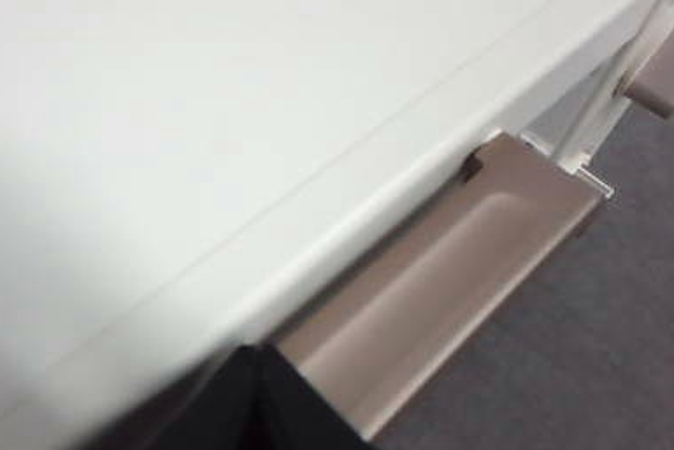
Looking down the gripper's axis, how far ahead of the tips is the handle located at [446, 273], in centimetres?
3.9 centimetres.
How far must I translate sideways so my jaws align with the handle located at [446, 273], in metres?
0.037 metres right.
